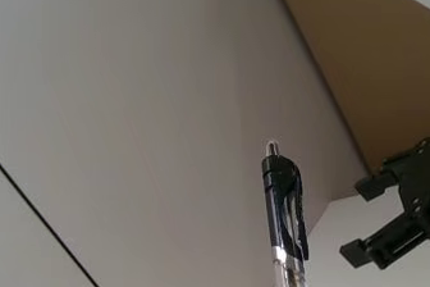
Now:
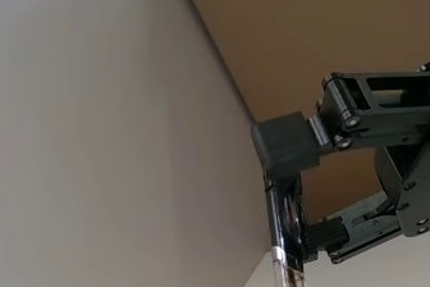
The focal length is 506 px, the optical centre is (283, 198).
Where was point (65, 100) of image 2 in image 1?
[139, 49]
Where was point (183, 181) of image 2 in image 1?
[251, 129]
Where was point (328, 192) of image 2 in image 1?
[394, 141]
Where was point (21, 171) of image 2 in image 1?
[100, 118]
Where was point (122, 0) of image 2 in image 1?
out of view
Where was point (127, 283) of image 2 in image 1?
[200, 228]
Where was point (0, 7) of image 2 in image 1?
out of view
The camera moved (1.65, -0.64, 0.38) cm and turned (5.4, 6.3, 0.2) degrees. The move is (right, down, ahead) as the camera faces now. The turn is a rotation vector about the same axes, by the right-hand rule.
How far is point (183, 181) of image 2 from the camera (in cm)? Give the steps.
Match in image 1: (251, 129)
Lens distortion: small
With the camera's turn undone = (251, 129) rotated by (-5.4, -6.3, -0.2) degrees = (195, 177)
Parallax in x = 195 − 183 = 12 px
Pixels from centre = 195 − 283 = -88 px
Depth = (focal length × move right − pixels from centre × move ahead) / parallax = (506 × 1.65 − (-88) × 0.38) / 12 = (834.9 − (-33.44)) / 12 = 868.34 / 12 = 72.4 cm
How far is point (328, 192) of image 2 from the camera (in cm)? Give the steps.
Match in image 1: (394, 141)
Lens distortion: small
With the camera's turn undone = (394, 141) rotated by (-5.4, -6.3, -0.2) degrees = (336, 189)
Parallax in x = 336 − 328 = 8 px, too small to triangulate
Depth by eye ≈ 89.6 cm
